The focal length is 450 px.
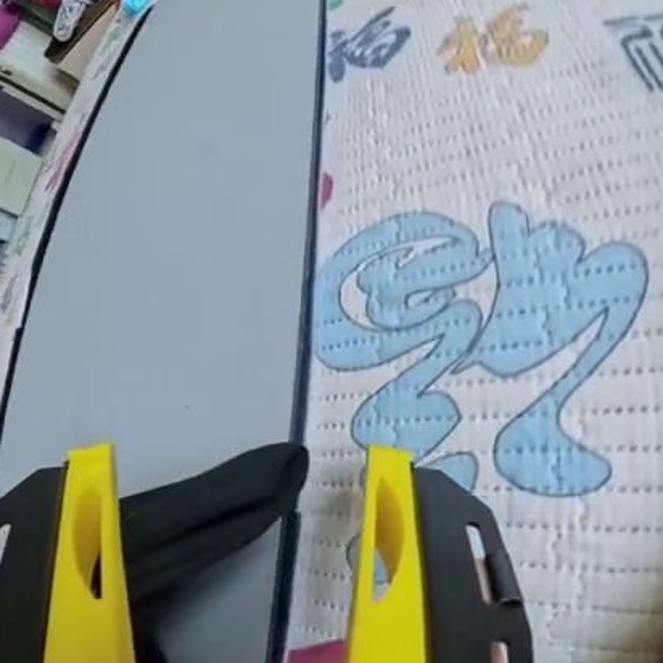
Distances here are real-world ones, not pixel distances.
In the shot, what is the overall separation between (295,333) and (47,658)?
176 mm

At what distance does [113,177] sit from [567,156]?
418 millimetres

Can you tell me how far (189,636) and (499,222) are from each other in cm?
23.4

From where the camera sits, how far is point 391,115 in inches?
9.74

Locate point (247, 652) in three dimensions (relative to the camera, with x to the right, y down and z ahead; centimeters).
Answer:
(-3.1, 13.5, 15.8)

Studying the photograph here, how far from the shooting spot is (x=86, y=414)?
0.29 m

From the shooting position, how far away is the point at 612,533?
0.405 feet

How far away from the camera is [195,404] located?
0.756ft

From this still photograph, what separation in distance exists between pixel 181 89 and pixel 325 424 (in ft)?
1.31

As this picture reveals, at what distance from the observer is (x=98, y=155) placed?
0.51m

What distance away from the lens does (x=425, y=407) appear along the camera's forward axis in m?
0.17

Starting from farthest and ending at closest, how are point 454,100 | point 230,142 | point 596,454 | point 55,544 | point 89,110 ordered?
point 89,110, point 230,142, point 454,100, point 596,454, point 55,544

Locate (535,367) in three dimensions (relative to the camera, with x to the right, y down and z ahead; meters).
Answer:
(0.073, 0.010, 0.158)

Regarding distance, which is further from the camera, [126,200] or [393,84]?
[126,200]

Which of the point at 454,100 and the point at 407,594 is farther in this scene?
the point at 454,100

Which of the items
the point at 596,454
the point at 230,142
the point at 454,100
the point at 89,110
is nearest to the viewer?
the point at 596,454

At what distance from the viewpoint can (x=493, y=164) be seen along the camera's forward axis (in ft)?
0.66

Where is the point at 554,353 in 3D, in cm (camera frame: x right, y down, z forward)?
(8.0, 0.4, 15.6)

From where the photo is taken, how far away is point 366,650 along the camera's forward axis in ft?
0.20

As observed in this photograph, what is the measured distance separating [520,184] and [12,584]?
221 millimetres

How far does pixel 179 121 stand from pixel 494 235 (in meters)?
0.32

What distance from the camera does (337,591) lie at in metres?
0.16

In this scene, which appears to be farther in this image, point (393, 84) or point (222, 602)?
point (393, 84)
